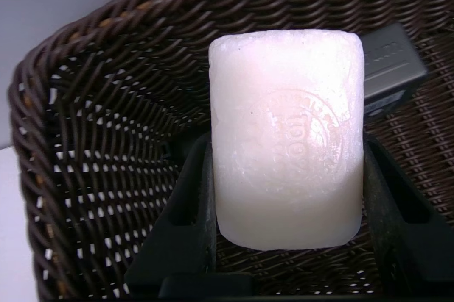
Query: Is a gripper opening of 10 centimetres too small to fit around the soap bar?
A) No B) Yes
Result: A
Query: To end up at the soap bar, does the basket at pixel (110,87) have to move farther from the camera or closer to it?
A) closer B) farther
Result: A
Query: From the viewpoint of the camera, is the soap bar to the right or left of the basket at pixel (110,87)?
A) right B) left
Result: A
